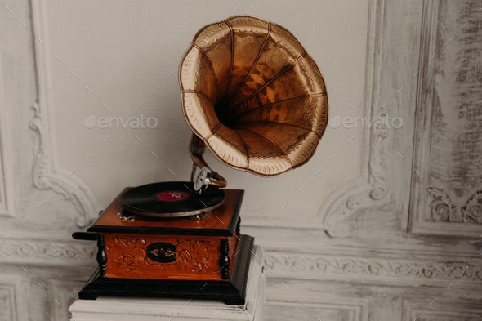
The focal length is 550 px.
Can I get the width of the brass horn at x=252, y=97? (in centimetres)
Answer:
roughly 41.1 centimetres
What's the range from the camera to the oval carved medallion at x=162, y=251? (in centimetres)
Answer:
126.0 centimetres, roughly.
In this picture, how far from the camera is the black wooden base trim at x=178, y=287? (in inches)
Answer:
About 49.8 inches.
